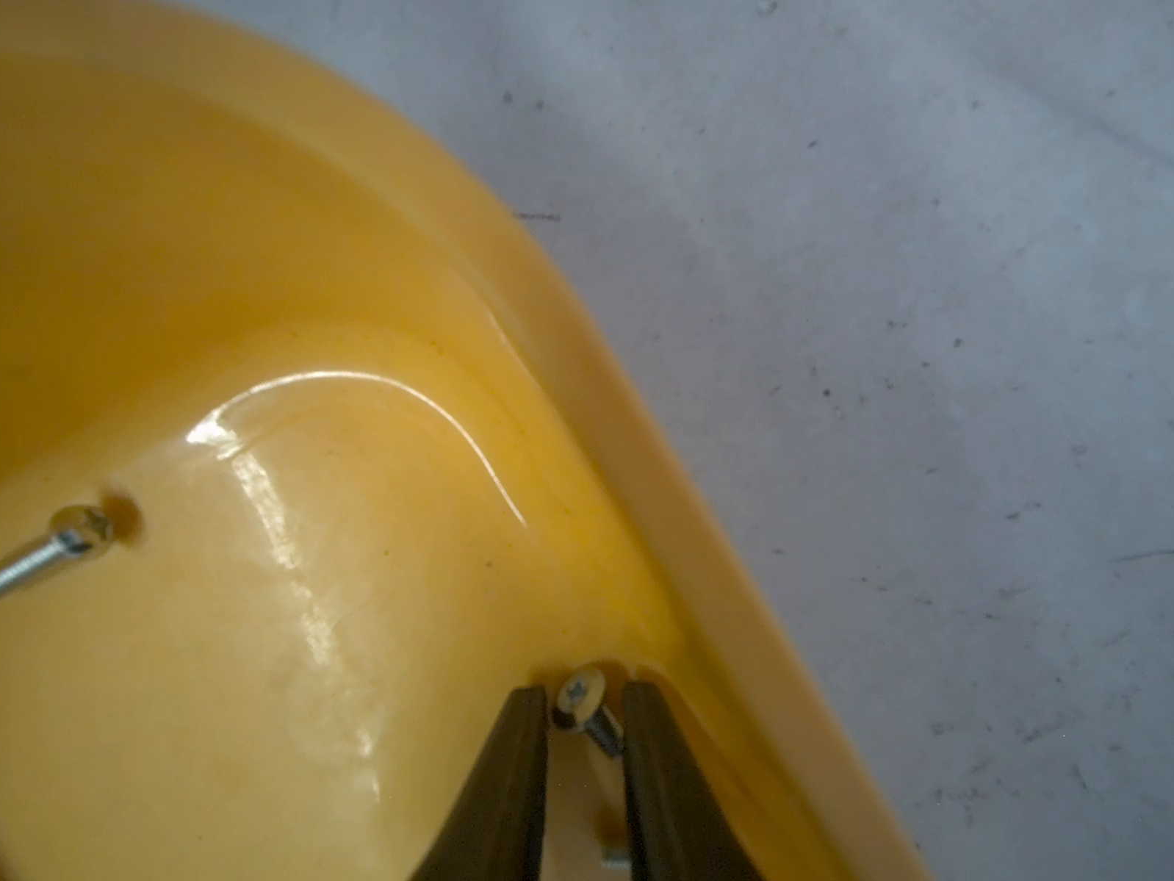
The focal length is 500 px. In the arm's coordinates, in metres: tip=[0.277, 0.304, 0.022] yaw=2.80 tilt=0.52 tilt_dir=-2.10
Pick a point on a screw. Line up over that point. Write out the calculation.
Screw: at (77, 537)
Where the gripper would land: (583, 716)
Gap right in the image ~ -0.091 m
Gap up in the image ~ 0.032 m
Image right, in the arm's axes = (cos(yaw), sin(yaw)) = (cos(2.80), sin(2.80)) = (-0.942, 0.335)
Image up, in the arm's axes = (-sin(yaw), cos(yaw)) = (-0.335, -0.942)
Move = gap right * image right + gap up * image up = -0.091 * (-0.942, 0.335) + 0.032 * (-0.335, -0.942) = (0.075, -0.061) m
Target = tip + move = (0.277, 0.304) + (0.075, -0.061) = (0.352, 0.243) m
Distance to move = sqrt(0.075**2 + (-0.061)**2) = 0.097 m
Lined up before the move (within 0.02 m)? 0.097 >= 0.02, so no
